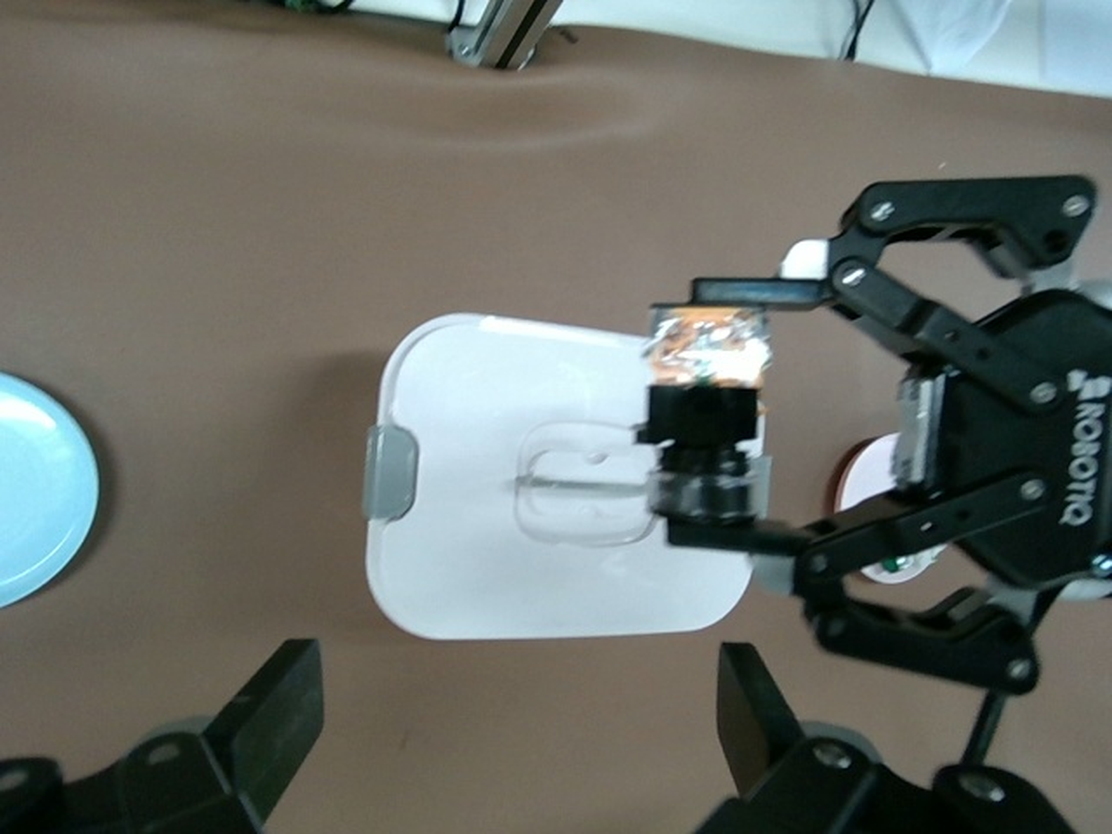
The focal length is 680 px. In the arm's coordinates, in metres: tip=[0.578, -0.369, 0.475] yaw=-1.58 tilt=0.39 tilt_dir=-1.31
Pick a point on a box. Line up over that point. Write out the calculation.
Box: at (504, 522)
Going straight down, the gripper lands at: (374, 523)
Offset right in the picture ≈ 0.094 m
Offset up in the picture ≈ -0.004 m
Picture right, in the arm's axes = (cos(yaw), sin(yaw)) = (cos(-1.58), sin(-1.58)) = (-0.009, -1.000)
Picture up, in the arm's axes = (-sin(yaw), cos(yaw)) = (1.000, -0.009)
Move = offset right × picture right + offset up × picture up = 0.094 × (-0.009, -1.000) + (-0.004) × (1.000, -0.009) = (-0.005, -0.094) m
Goal = tip + move = (0.578, -0.369) + (-0.005, -0.094) = (0.573, -0.463) m
Length of the move = √((-0.005)² + (-0.094)²) = 0.094 m
Already lined up (within 0.02 m)? 0.094 ≥ 0.02, so no
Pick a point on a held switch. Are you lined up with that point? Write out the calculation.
Held switch: at (709, 348)
Going straight down, the gripper lands at: (374, 523)
Offset right in the picture ≈ 0.076 m
Offset up in the picture ≈ 0.087 m
Picture right, in the arm's axes = (cos(yaw), sin(yaw)) = (cos(-1.58), sin(-1.58)) = (-0.009, -1.000)
Picture up, in the arm's axes = (-sin(yaw), cos(yaw)) = (1.000, -0.009)
Move = offset right × picture right + offset up × picture up = 0.076 × (-0.009, -1.000) + 0.087 × (1.000, -0.009) = (0.086, -0.077) m
Goal = tip + move = (0.578, -0.369) + (0.086, -0.077) = (0.664, -0.446) m
Length of the move = √(0.086² + (-0.077)²) = 0.115 m
Lined up (within 0.02 m)? 0.115 ≥ 0.02, so no
